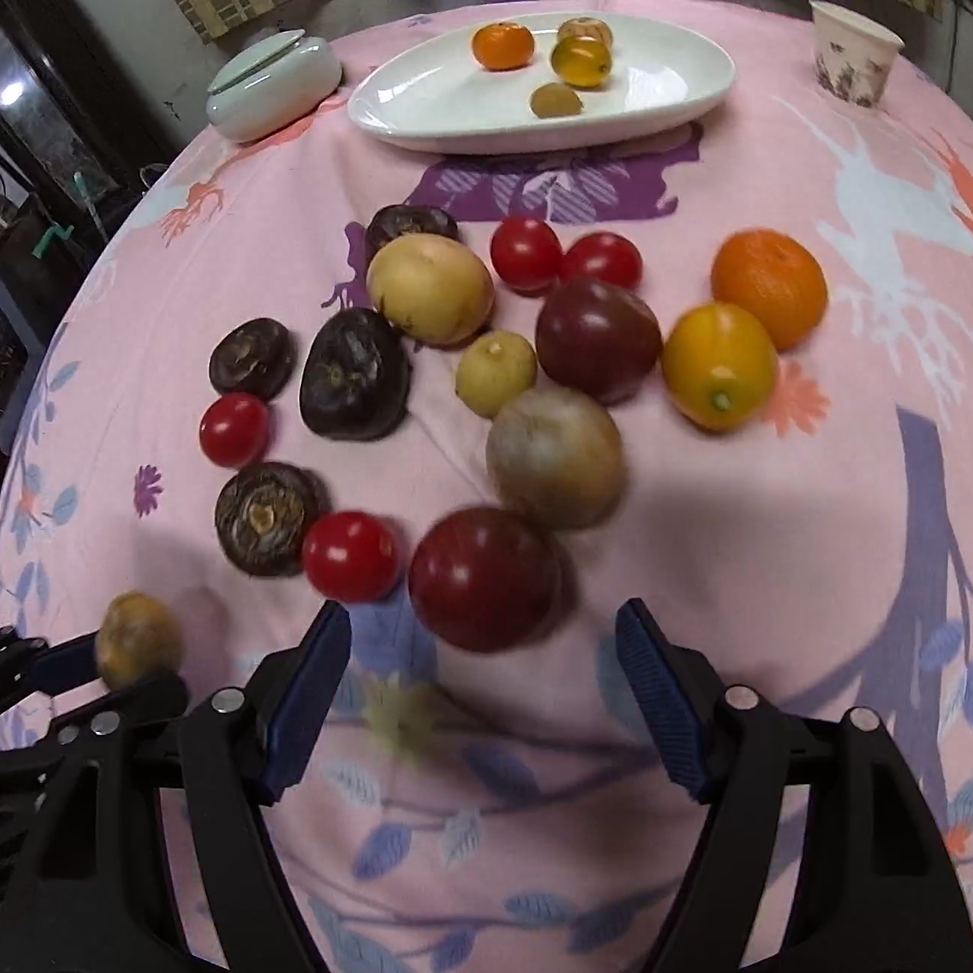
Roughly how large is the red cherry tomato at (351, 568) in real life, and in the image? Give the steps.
Actual size ≈ 2.8 cm
Edges: (351, 511), (351, 602)
Size in the image = 602 − 511 = 91 px
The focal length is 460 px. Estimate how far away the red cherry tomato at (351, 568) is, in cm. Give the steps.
Depth = focal length × actual size / size in the image = 460 × 2.8 / 91 = 14.2 cm
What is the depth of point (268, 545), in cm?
14.6
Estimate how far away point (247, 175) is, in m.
0.273
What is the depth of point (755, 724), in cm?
6.3
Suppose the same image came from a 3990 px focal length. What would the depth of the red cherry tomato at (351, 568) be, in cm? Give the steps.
Depth = focal length × actual size / size in the image = 3990 × 2.8 / 91 = 122.8 cm
